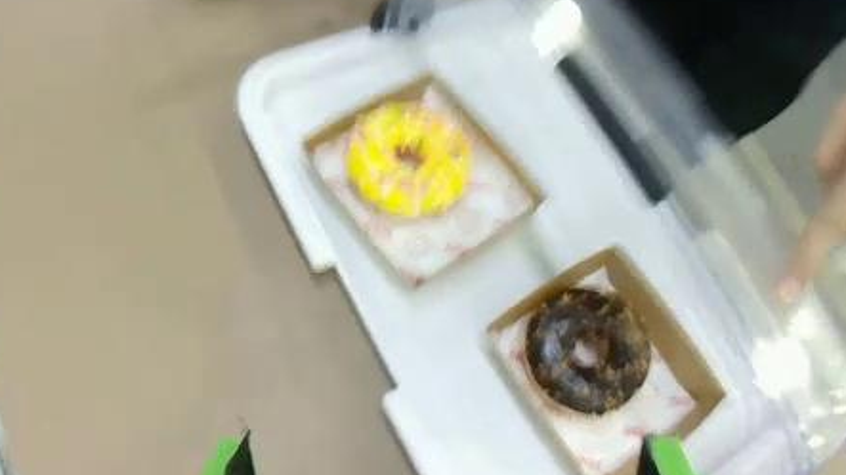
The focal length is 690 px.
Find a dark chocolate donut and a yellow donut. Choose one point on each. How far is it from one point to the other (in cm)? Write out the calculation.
Dark chocolate donut: at (587, 342), depth ≈ 46.9 cm
Yellow donut: at (407, 151), depth ≈ 50.6 cm
Offset across the image ≈ 18.6 cm
Depth offset = 50.6 - 46.9 = 3.7 cm
Total distance = √(offset across the image² + depth offset²) = √(18.6² + 3.7²) = 19.0 cm
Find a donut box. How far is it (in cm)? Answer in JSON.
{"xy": [680, 393], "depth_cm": 49.5}
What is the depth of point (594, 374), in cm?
45.6
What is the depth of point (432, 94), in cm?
54.0
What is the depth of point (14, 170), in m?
0.48
